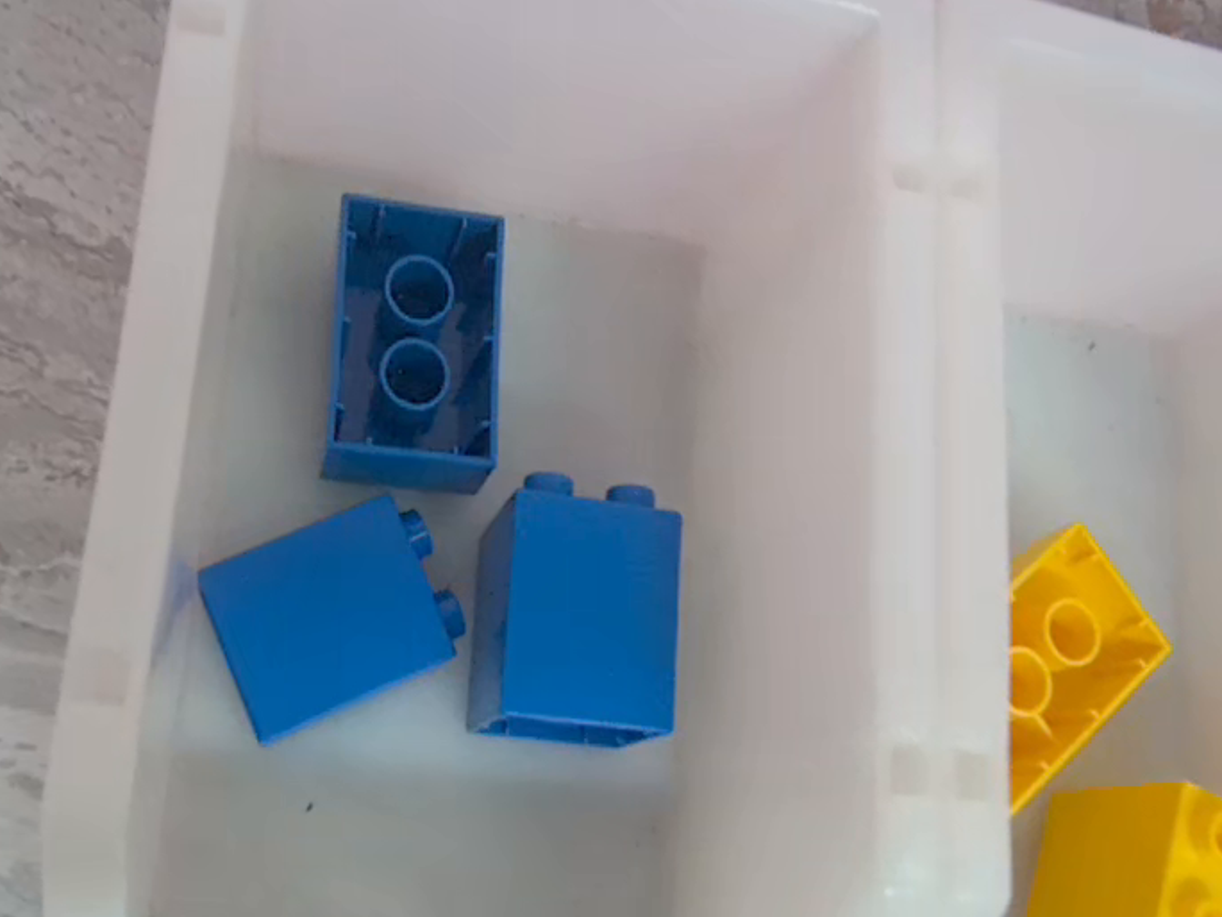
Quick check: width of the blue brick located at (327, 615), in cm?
Somewhere near 3.9 centimeters.
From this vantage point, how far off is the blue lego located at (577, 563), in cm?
That's 21.5 centimeters.
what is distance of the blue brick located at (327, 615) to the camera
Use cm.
About 22.0 centimeters from the camera.
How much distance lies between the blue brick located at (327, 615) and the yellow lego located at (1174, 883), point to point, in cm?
16.2 centimeters
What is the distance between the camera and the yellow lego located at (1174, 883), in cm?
22.1 centimeters.
